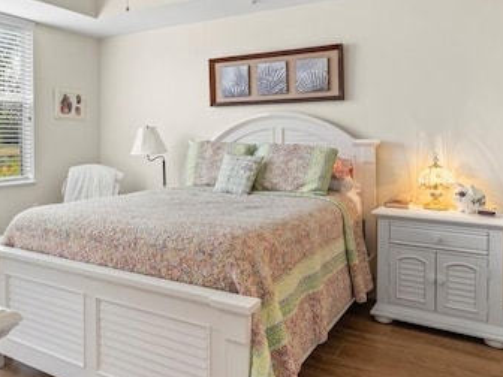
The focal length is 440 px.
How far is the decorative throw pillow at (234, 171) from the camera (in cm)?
308.0
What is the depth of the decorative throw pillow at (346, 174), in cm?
313.7
